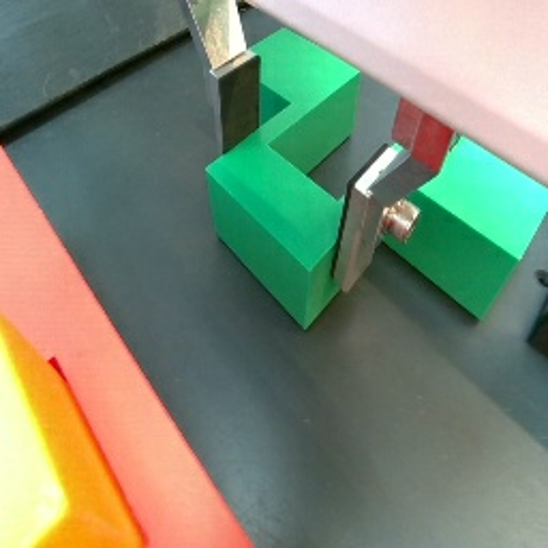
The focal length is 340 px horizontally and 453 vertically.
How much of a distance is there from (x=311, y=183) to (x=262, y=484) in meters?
0.10

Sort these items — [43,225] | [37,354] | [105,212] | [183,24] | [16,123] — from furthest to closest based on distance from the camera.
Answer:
1. [183,24]
2. [16,123]
3. [105,212]
4. [43,225]
5. [37,354]

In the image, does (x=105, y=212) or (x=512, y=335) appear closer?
(x=512, y=335)

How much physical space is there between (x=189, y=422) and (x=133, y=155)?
5.26 inches

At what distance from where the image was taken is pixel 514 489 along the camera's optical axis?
0.11m

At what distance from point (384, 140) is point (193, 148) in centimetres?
11.5

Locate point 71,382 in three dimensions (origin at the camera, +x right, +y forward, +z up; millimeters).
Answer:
(-44, 75, -18)

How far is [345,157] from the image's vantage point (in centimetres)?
19.8

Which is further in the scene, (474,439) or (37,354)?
(474,439)

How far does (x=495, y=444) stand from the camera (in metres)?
0.12

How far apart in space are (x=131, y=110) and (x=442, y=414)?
0.733 feet

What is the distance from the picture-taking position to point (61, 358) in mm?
78

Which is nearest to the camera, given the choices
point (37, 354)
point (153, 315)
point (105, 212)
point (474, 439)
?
point (37, 354)

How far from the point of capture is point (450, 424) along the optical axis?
121 millimetres

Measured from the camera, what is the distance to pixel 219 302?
0.490 ft

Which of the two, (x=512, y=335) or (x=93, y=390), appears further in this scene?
(x=512, y=335)

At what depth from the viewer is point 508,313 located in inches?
5.62

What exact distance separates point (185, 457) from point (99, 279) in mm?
113

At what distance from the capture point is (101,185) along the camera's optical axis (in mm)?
190

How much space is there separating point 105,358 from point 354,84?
19.4 centimetres

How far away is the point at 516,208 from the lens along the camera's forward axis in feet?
0.42

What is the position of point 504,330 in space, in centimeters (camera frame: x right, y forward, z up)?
(9.9, 13.9, -1.7)

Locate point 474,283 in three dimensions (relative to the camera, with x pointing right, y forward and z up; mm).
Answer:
(82, 133, -2)
